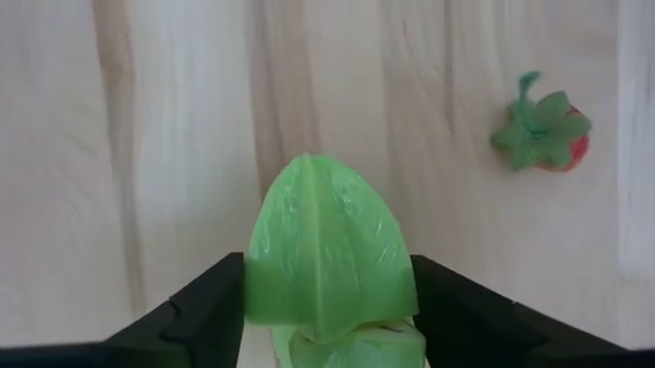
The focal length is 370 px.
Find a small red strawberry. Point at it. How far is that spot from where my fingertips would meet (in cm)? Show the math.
Where the fingertips would meet: at (335, 275), depth ≈ 11.0 cm
Small red strawberry: at (542, 142), depth ≈ 12.4 cm
Ahead = object depth - fingertip depth = 12.4 - 11.0 = 1.4 cm
Right of the fingertips ≈ 7.1 cm
Down from the fingertips ≈ -4.2 cm
Straight-line distance = √(ahead² + right² + down²) = √(1.4² + 7.1² + (-4.2)²) = 8.4 cm
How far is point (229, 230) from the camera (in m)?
0.128
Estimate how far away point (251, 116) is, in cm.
12.6
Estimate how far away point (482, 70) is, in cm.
13.5
